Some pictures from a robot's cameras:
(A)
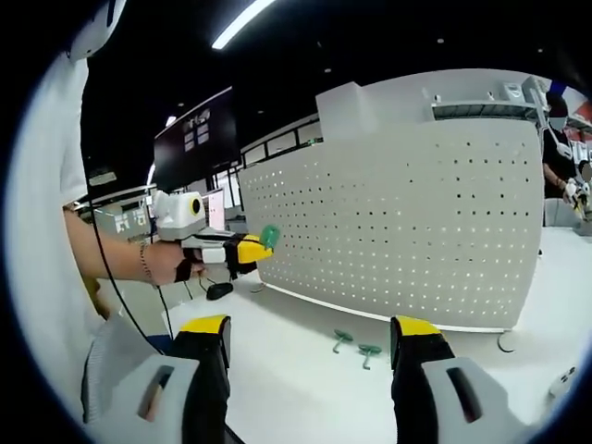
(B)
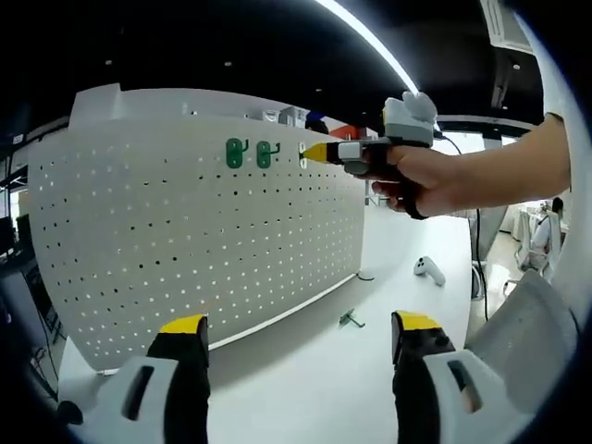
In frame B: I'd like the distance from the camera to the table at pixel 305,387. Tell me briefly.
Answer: It's about 20.8cm away.
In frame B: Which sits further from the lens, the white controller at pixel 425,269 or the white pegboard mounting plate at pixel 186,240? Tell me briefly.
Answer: It would be the white controller.
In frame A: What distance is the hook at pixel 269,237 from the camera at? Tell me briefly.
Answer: 26.6cm, roughly.
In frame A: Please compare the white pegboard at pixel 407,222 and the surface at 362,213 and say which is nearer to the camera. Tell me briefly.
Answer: It's the white pegboard at pixel 407,222.
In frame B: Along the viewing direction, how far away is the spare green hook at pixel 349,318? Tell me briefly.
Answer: Approximately 36.1cm.
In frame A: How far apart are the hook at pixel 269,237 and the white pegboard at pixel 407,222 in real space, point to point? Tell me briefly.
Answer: About 22.0cm apart.
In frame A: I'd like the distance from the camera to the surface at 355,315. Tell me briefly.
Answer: I'd estimate 40.7cm.
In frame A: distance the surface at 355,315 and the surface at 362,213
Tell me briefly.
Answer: I'd say 23.5cm.
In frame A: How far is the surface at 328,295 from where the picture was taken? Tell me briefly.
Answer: I'd estimate 44.8cm.
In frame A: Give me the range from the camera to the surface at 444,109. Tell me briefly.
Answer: That's 149.6cm.
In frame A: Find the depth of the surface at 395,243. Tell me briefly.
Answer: Somewhere near 31.6cm.
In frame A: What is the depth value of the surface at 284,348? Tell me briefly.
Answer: Around 33.4cm.
